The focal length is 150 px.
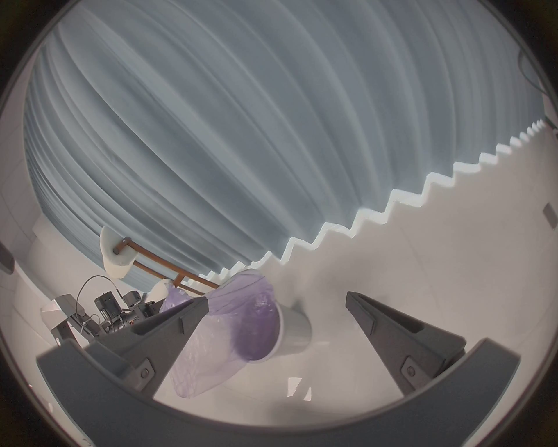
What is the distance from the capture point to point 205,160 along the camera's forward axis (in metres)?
0.54

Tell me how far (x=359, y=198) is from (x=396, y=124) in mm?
344

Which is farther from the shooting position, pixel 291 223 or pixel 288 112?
pixel 291 223

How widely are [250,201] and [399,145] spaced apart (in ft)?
2.16

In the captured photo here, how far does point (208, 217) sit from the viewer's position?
68.9cm

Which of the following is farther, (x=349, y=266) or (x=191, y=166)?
(x=349, y=266)

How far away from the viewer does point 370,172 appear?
0.47m

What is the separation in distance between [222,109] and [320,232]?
0.69 metres

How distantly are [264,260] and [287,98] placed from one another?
0.82 meters

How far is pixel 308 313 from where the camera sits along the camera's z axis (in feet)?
1.88

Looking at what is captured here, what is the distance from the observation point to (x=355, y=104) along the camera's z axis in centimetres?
32.5

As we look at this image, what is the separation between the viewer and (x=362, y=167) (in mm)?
477

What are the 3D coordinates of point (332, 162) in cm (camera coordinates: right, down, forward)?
(19.3, -22.8, 50.4)

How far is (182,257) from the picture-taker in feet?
3.31

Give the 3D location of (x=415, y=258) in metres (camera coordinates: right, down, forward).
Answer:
(0.509, 0.122, 0.434)

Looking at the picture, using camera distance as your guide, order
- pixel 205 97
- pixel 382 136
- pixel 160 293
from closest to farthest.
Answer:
1. pixel 205 97
2. pixel 382 136
3. pixel 160 293

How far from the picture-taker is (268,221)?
0.77 metres

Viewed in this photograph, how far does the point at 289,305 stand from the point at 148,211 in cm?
87.2

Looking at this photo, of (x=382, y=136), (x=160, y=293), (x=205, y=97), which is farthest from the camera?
(x=160, y=293)

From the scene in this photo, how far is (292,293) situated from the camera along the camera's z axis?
68.2 cm

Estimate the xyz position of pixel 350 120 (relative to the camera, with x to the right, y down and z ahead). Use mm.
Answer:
(208, -304, 356)

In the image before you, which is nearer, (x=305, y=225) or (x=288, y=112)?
(x=288, y=112)

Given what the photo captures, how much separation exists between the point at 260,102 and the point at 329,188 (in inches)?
14.12
